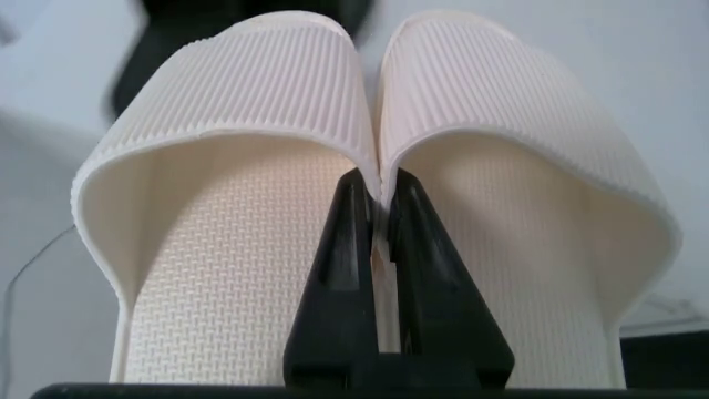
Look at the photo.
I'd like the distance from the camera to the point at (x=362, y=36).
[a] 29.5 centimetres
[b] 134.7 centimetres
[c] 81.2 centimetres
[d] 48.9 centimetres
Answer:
[a] 29.5 centimetres
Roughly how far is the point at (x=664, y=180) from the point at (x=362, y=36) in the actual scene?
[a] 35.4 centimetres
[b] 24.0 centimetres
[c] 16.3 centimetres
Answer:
[b] 24.0 centimetres
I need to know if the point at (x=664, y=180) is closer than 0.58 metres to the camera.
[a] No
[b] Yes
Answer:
[b] Yes
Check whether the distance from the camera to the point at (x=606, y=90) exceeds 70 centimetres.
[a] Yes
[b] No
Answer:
[b] No
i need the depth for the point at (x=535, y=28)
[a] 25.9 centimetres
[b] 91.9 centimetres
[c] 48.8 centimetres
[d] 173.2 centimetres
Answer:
[a] 25.9 centimetres
